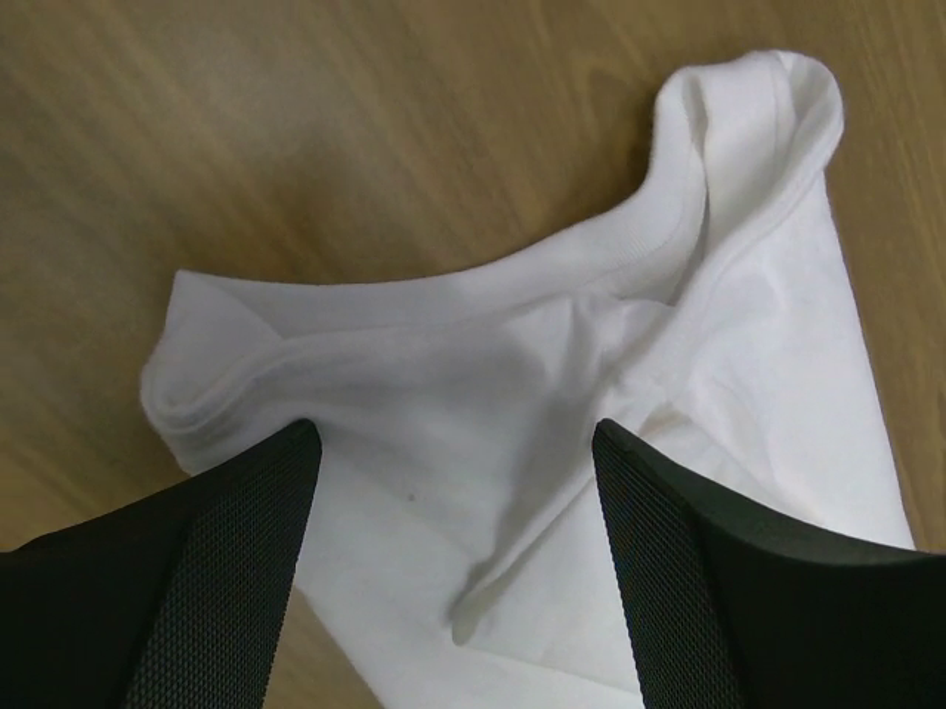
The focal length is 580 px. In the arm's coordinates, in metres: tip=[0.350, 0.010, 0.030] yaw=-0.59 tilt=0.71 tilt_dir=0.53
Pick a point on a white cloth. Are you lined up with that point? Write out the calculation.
White cloth: at (688, 316)
Going straight down, the gripper lands at: (445, 426)
Error right in the image ≈ 0.071 m
Error up in the image ≈ 0.027 m
Image right, in the arm's axes = (cos(yaw), sin(yaw)) = (cos(-0.59), sin(-0.59)) = (0.831, -0.556)
Image up, in the arm's axes = (-sin(yaw), cos(yaw)) = (0.556, 0.831)
Move = error right · image right + error up · image up = 0.071 · (0.831, -0.556) + 0.027 · (0.556, 0.831) = (0.074, -0.017) m
Goal = tip + move = (0.350, 0.010) + (0.074, -0.017) = (0.424, -0.007) m
Distance to move = √(0.074² + (-0.017)²) = 0.076 m
Lined up (within 0.02 m)? 0.076 ≥ 0.02, so no
